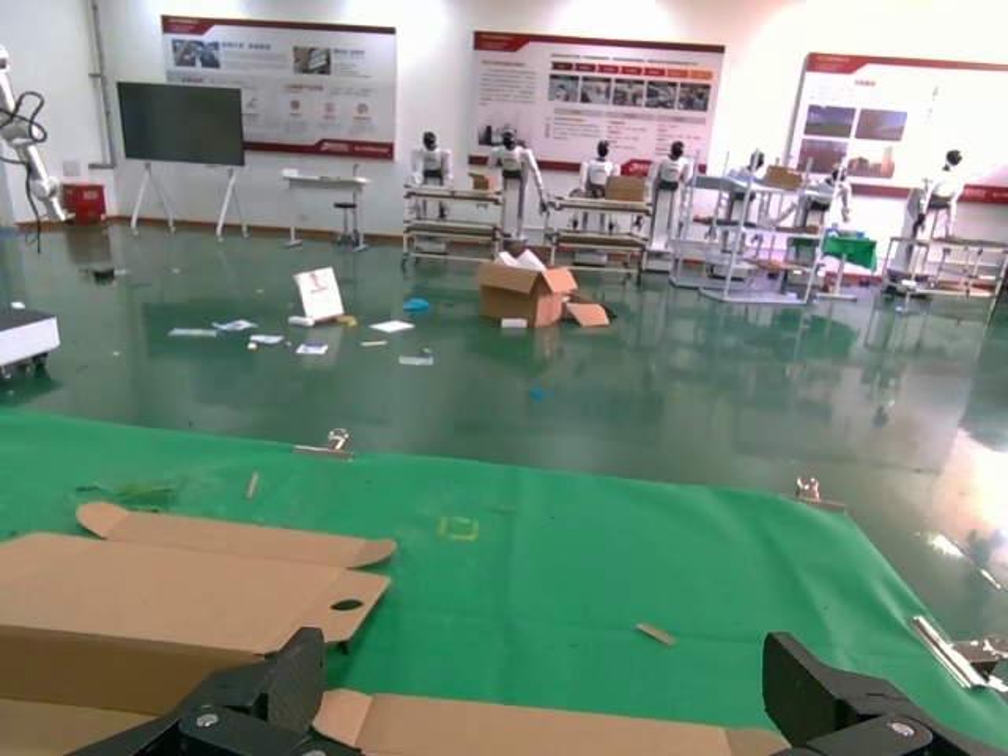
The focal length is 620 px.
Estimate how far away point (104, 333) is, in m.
3.59
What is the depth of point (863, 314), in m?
4.75
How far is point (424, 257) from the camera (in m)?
6.41
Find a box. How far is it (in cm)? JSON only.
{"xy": [512, 292], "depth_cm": 433.8}
